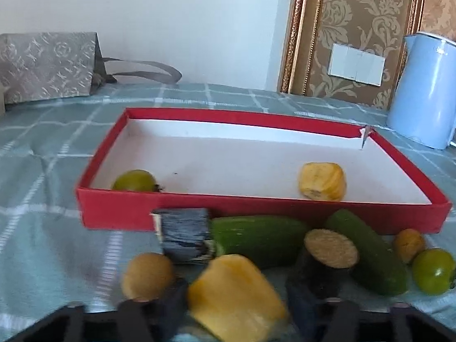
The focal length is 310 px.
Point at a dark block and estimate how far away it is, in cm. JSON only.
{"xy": [184, 234], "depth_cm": 17.2}
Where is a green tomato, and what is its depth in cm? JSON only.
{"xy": [434, 270], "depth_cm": 17.8}
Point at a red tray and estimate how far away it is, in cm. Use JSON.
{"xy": [261, 209], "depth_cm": 20.3}
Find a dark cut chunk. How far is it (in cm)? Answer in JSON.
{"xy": [327, 262], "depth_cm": 16.0}
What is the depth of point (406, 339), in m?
0.071
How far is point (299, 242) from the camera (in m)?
0.188
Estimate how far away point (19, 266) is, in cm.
15.9
